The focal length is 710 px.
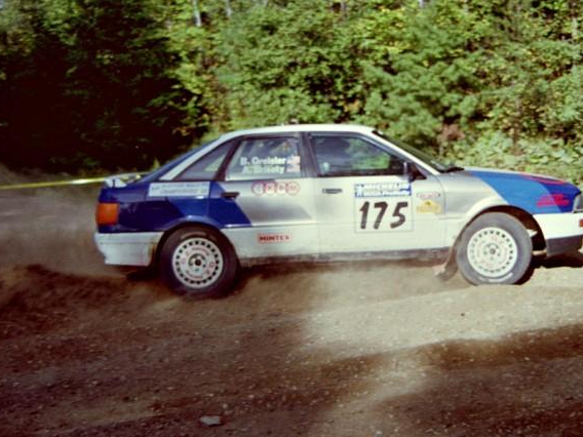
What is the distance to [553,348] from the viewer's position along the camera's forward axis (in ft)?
17.7

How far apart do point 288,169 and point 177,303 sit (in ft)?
5.93

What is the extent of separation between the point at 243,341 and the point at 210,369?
667 millimetres

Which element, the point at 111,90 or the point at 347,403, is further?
the point at 111,90

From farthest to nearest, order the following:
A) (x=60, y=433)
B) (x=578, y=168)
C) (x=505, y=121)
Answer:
(x=505, y=121) → (x=578, y=168) → (x=60, y=433)

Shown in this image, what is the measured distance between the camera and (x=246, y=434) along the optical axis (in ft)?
14.4

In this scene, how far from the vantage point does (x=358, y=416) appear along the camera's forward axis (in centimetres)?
451

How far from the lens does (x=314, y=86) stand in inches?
642

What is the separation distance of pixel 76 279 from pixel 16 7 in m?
25.6

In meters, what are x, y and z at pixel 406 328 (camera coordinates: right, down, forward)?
(1.00, 0.96, 6.14)

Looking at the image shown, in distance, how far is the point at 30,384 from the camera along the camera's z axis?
5515mm

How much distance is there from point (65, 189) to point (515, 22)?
1353 cm

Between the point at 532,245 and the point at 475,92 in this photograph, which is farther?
the point at 475,92

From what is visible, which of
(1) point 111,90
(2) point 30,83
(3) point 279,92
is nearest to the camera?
(3) point 279,92

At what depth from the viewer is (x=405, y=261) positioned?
27.2 ft

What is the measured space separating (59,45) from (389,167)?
20503 millimetres

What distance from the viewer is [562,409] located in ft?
14.3

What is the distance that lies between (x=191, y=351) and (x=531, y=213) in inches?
143

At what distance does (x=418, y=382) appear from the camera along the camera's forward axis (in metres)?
4.98

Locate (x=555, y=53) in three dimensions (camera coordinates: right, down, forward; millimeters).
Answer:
(4867, -3032, 12976)

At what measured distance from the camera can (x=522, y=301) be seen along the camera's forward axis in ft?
21.7

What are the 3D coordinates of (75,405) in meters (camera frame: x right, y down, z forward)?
(-1.52, 1.32, 5.04)
